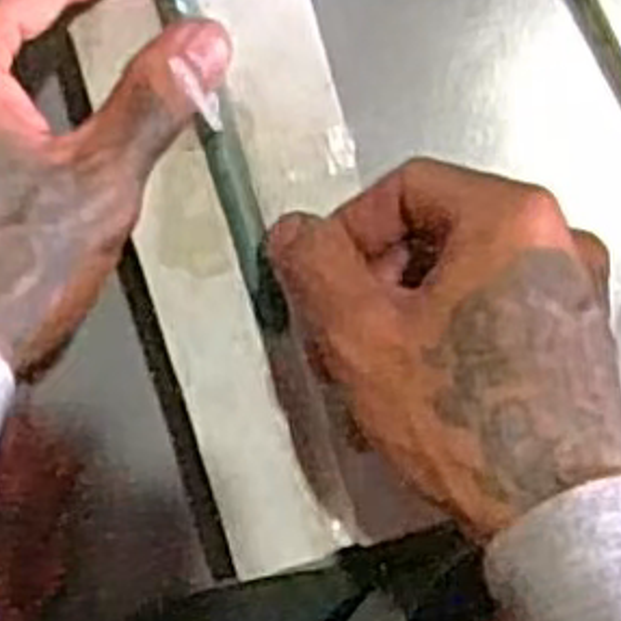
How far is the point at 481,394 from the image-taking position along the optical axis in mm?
324

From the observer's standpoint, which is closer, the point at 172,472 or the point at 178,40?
the point at 178,40

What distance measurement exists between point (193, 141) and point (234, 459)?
0.314 feet

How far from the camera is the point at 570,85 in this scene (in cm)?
46.7

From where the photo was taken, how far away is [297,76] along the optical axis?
41.8cm

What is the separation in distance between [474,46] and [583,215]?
2.70 inches

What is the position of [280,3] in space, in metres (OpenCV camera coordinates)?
(-0.008, -0.091, 0.419)

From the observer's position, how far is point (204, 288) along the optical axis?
0.417 metres

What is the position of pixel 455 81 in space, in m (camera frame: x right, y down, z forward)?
(0.050, -0.079, 0.477)

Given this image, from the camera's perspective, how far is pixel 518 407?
12.62 inches

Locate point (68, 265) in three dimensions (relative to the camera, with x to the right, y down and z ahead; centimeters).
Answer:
(-6.2, -1.1, 36.4)

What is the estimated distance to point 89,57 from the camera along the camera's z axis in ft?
1.365

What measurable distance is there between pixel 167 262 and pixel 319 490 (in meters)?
0.083

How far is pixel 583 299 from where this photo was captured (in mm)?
345

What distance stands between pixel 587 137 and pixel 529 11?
46 millimetres

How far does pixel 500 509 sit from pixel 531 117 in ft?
0.637

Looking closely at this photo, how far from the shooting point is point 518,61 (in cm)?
47.1

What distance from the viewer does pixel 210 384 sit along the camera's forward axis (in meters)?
0.419

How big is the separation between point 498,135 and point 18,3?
0.173 metres
